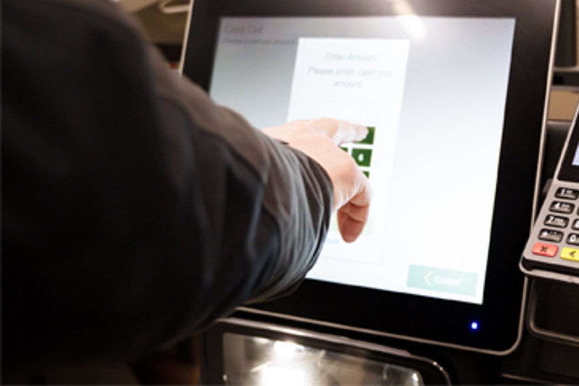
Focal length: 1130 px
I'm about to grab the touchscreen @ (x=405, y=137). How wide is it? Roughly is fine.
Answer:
About 28 centimetres across.
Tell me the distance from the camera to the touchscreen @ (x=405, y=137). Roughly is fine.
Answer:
Approximately 93 centimetres.
